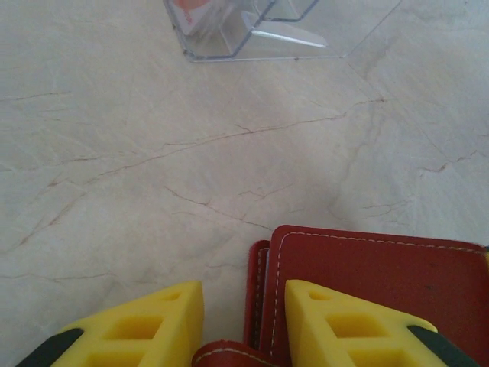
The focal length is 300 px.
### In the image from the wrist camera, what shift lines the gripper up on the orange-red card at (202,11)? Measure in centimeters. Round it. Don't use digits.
Left: two centimetres, then up: eight centimetres.

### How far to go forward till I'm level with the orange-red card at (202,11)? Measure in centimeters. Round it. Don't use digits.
Seven centimetres.

